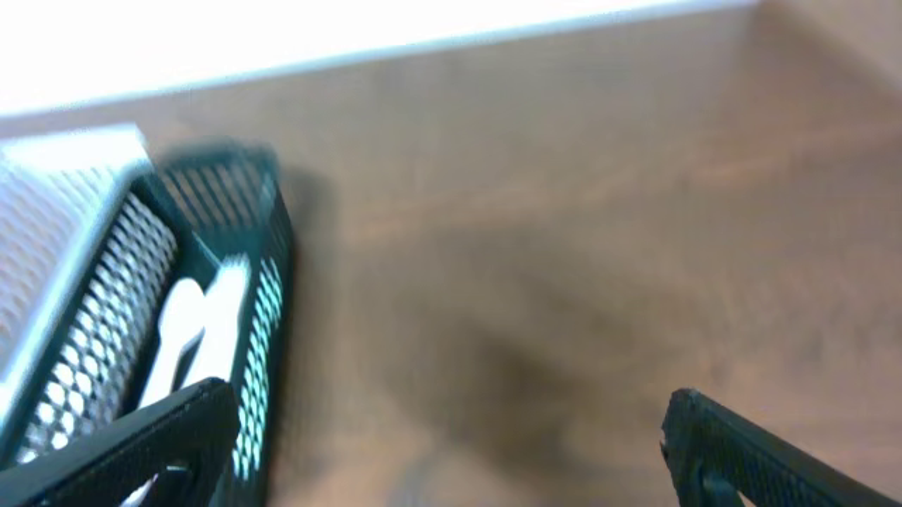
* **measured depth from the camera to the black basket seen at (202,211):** 40.5 centimeters
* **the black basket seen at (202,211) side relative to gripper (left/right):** Left
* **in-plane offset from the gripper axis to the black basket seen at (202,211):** 22.0 centimeters to the left, then 6.5 centimeters down
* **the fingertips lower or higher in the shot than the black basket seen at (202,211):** Lower
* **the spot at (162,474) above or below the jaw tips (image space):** Below
